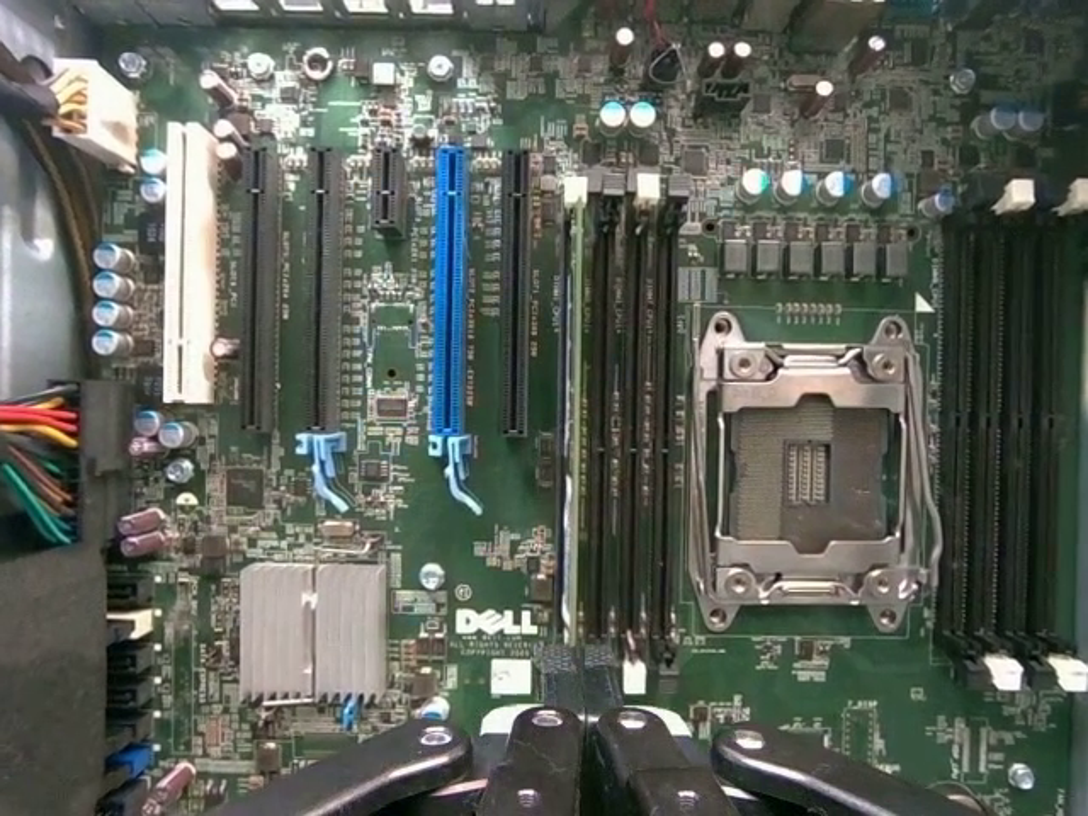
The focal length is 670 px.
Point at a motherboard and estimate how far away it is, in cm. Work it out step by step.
Pixel: (640, 339)
Opposite edges: (136, 408), (1076, 408)
Apparent size = 1076 - 136 = 940 px
Physical size ~ 30.6 cm
Distance from the camera = focal length * physical size / apparent size = 670 * 30.6 / 940 = 21.8 cm
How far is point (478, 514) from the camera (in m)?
0.200
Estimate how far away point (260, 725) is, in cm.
21.5
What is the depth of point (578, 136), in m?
0.216
